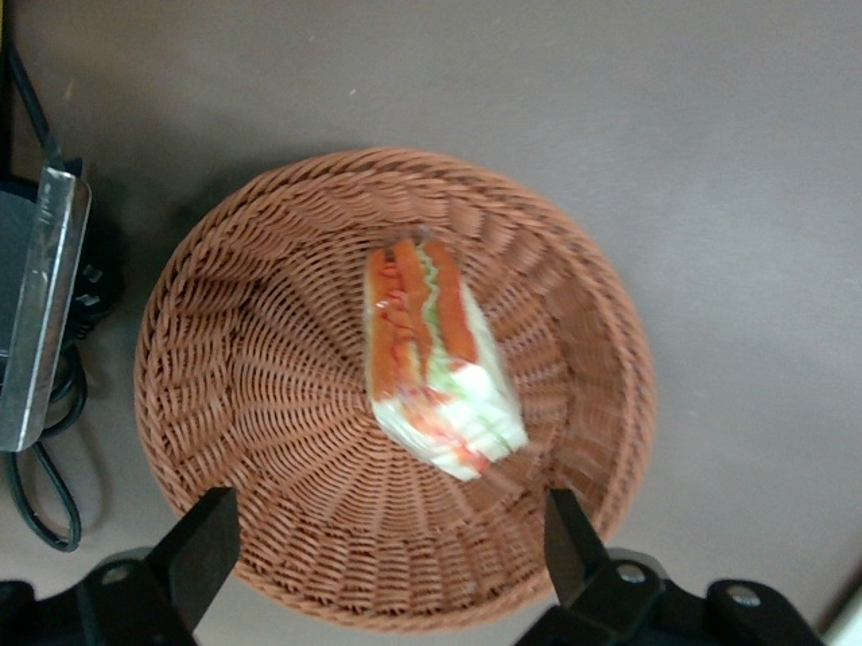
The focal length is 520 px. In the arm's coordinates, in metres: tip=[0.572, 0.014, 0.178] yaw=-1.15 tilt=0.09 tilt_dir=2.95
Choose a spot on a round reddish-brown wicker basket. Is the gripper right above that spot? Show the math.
Round reddish-brown wicker basket: at (364, 537)
Spot straight below the gripper: (410, 427)
Error right in the picture ~ -0.045 m
Error up in the picture ~ -0.135 m
Picture right, in the arm's axes = (cos(yaw), sin(yaw)) = (cos(-1.15), sin(-1.15)) = (0.408, -0.913)
Picture up, in the arm's axes = (-sin(yaw), cos(yaw)) = (0.913, 0.408)
Move = error right * picture right + error up * picture up = -0.045 * (0.408, -0.913) + (-0.135) * (0.913, 0.408) = (-0.142, -0.014) m
New position = tip + move = (0.572, 0.014) + (-0.142, -0.014) = (0.430, 0.000) m
Distance to move = sqrt((-0.142)**2 + (-0.014)**2) = 0.143 m
Lined up (within 0.02 m)? 0.143 >= 0.02, so no
